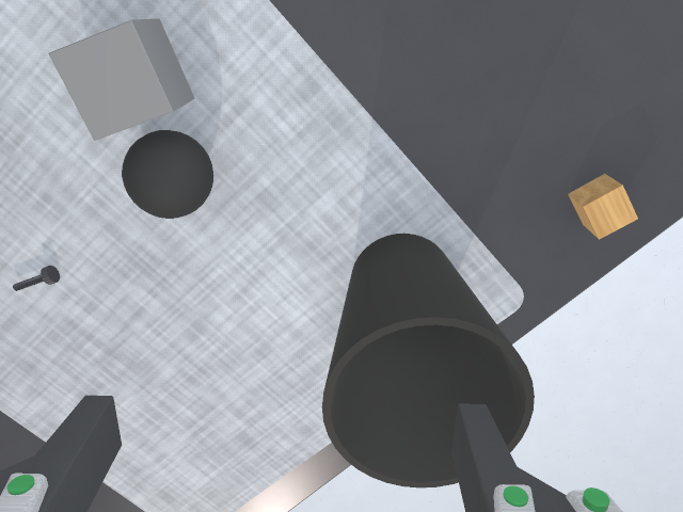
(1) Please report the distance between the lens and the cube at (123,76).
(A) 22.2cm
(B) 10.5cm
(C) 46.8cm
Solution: (A)
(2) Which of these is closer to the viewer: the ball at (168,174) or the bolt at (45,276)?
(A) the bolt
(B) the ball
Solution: (B)
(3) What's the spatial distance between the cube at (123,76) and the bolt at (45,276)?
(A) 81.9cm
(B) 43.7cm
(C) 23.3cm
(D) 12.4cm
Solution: (D)
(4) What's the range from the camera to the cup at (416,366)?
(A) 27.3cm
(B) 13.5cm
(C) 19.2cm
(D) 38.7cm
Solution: (A)
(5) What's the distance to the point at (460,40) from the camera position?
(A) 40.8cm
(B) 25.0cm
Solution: (B)
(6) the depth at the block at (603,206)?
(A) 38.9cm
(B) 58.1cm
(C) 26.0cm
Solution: (C)
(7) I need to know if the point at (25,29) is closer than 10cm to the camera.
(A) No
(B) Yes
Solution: (A)
